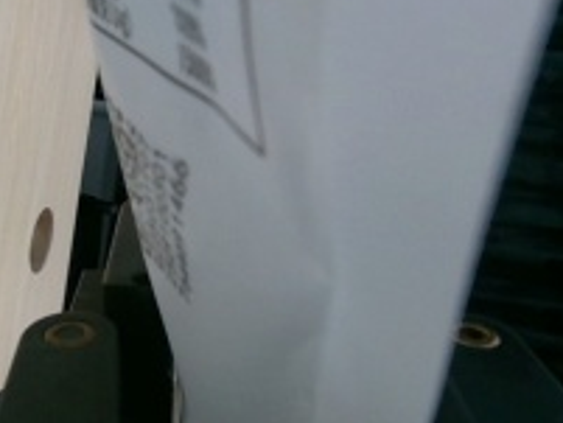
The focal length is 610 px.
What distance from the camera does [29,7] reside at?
0.336 metres

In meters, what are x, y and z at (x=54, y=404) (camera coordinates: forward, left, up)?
(0.061, 0.024, -0.020)

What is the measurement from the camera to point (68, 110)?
444 mm

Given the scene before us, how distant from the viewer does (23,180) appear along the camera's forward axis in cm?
37.4

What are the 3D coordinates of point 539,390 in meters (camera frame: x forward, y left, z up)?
(0.071, -0.027, -0.019)

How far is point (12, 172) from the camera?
1.151 ft

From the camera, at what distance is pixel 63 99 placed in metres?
0.425

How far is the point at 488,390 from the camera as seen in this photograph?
0.231ft

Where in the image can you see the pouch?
(320, 147)

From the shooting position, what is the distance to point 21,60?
1.102 ft

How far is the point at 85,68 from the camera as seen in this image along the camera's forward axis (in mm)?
464

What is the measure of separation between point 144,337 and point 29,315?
387mm
